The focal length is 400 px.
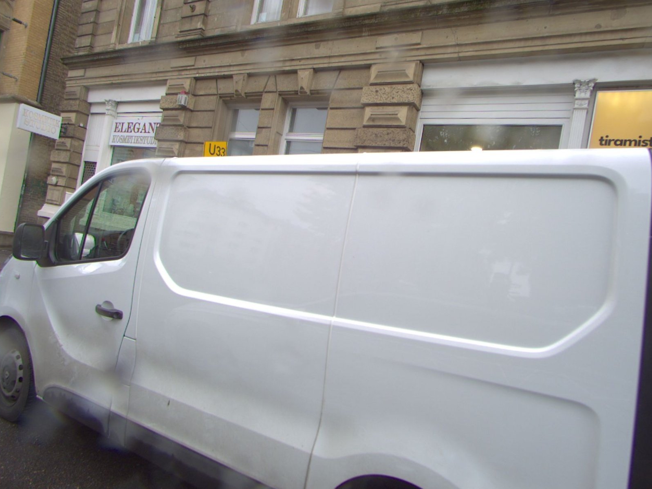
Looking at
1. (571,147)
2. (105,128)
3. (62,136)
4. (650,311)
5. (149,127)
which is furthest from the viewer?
(62,136)

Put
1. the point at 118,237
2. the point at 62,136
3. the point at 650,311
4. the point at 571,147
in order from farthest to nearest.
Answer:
1. the point at 62,136
2. the point at 118,237
3. the point at 571,147
4. the point at 650,311

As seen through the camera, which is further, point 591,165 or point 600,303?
point 600,303

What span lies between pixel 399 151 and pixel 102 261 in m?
1.87

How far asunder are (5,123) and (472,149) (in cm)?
1688

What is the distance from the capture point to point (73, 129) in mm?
11393

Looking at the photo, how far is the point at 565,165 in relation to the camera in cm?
112

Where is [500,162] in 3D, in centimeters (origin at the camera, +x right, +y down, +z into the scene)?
(54, -24, 121)

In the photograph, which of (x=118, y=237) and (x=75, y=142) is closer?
(x=118, y=237)

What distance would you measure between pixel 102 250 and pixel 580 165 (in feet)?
8.66

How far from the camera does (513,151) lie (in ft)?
4.03

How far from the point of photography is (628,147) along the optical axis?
3.73 feet

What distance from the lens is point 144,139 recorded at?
33.2 feet

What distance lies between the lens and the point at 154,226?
2.27 metres

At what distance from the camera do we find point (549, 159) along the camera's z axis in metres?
1.14

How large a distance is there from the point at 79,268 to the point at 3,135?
14.7 m

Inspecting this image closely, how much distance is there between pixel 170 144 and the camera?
9.31 metres

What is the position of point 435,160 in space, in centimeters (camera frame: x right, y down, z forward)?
(37, -27, 133)

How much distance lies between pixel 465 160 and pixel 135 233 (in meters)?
1.83

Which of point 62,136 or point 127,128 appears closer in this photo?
point 127,128

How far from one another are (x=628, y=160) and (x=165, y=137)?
9680 mm

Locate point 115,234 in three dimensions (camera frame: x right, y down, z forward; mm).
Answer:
(-1228, -55, 2436)

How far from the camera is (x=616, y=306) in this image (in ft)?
3.80
